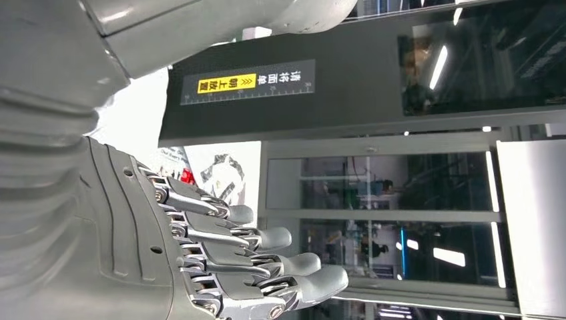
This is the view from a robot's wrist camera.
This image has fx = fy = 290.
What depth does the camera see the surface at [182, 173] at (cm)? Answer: The surface at [182, 173] sits 52.6 centimetres from the camera.
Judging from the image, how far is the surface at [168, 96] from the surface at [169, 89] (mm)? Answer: The vector from the surface at [168, 96] to the surface at [169, 89] has a length of 11 millimetres.
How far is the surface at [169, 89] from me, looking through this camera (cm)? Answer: From the lens, the surface at [169, 89] is about 43.8 centimetres away.
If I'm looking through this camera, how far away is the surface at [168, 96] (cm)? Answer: The distance from the camera to the surface at [168, 96] is 43.5 centimetres.
